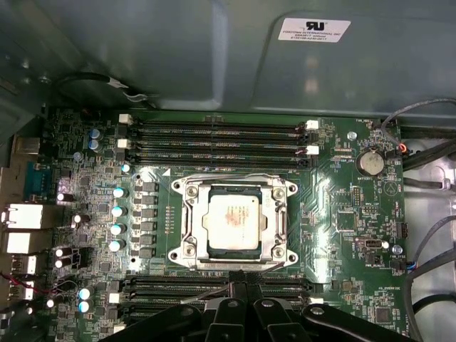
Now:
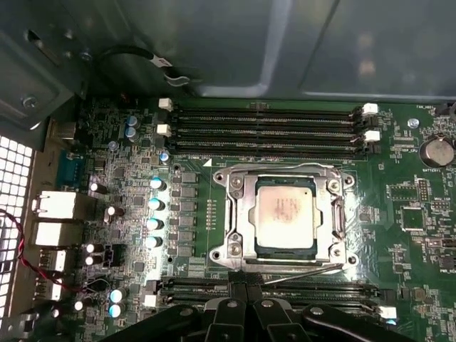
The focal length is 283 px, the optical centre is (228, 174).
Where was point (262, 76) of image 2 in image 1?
[214, 93]
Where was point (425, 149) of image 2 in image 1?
[359, 161]
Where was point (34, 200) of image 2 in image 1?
[3, 213]
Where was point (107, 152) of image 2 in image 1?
[72, 162]
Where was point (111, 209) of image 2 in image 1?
[77, 217]
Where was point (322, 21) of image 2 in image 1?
[257, 60]
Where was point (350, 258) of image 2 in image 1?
[290, 257]
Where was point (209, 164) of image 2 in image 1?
[168, 174]
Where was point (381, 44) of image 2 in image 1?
[313, 77]
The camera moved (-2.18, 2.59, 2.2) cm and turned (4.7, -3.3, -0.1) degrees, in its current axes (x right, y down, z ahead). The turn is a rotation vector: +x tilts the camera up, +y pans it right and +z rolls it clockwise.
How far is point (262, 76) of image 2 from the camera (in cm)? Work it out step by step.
Match in image 1: (214, 93)
Lens distortion: small
With the camera's turn undone = (214, 93) rotated by (-4.7, 3.3, 0.1) degrees = (231, 118)
Parallax in y = 118 - 76 = 42 px
Pixels from centre = 118 - 174 = -56 px
Depth = (focal length × move down - pixels from centre × move ahead) / parallax = (283 × 2.59 - (-56) × 2.2) / 42 = (732.97 - (-123.2)) / 42 = 856.17 / 42 = 20.4 cm
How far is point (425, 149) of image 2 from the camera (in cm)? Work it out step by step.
Match in image 1: (359, 161)
Lens distortion: small
With the camera's turn undone = (359, 161) rotated by (-4.7, 3.3, 0.1) degrees = (379, 184)
Parallax in x = 379 - 425 = -46 px
Pixels from centre = 379 - 228 = 151 px
Depth = (focal length × move right - pixels from centre × move ahead) / parallax = (283 × (-2.18) - 151 × 2.2) / (-46) = (-616.94 - 332.2) / (-46) = -949.14 / (-46) = 20.6 cm
